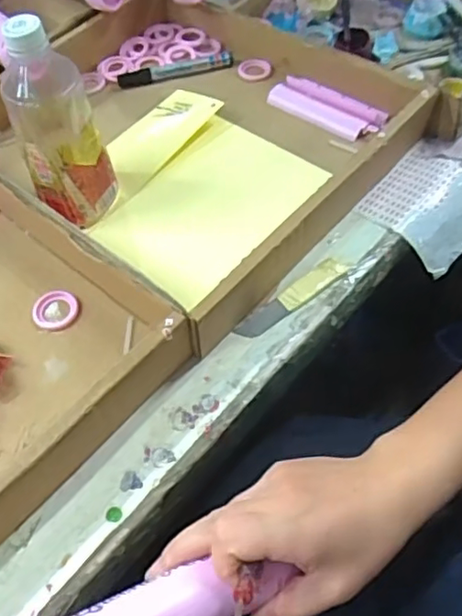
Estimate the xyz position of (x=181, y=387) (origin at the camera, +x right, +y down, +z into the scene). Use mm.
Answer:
(-38, 61, 469)

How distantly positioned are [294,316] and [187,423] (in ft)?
0.414

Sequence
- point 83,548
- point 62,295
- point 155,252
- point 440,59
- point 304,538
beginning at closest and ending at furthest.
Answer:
point 304,538
point 83,548
point 62,295
point 155,252
point 440,59

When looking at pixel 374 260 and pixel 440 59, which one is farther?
pixel 440 59

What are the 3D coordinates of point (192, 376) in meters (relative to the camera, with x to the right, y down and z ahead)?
(-0.031, 0.053, 0.475)

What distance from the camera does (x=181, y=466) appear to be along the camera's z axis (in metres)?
0.435

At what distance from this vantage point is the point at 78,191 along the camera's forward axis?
1.705 feet

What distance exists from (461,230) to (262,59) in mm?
299

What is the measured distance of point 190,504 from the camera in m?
0.472

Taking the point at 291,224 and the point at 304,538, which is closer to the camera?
the point at 304,538

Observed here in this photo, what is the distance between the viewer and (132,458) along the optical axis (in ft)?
1.442

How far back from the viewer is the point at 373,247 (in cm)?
54.7

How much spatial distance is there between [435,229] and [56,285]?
13.67 inches

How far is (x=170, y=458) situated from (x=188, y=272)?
0.206 m

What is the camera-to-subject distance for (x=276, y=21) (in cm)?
71.4

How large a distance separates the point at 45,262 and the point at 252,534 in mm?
320

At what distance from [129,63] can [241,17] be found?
0.457ft

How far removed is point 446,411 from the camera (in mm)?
389

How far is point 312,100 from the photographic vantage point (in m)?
0.649

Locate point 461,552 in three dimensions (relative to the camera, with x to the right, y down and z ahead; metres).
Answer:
(0.125, 0.132, 0.346)

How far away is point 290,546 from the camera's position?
32.3 cm

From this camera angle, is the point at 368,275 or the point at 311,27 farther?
the point at 311,27

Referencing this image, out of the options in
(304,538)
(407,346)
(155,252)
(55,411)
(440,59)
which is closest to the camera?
(304,538)
